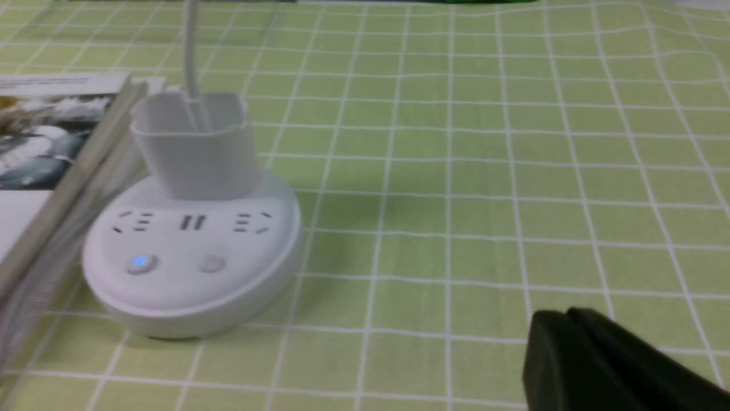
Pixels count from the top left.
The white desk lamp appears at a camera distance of 322 mm.
